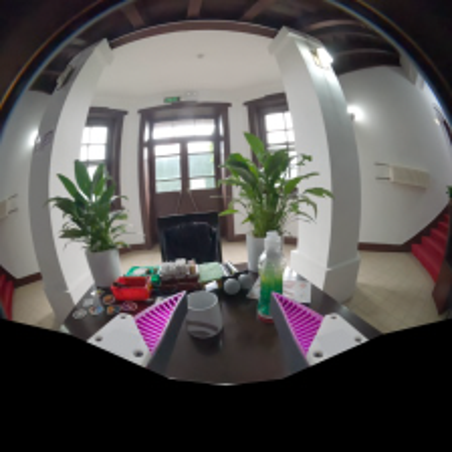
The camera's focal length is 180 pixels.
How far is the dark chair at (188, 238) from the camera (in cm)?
115.6
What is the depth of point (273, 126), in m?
3.35
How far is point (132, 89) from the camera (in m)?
2.28
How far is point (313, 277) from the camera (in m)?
1.27
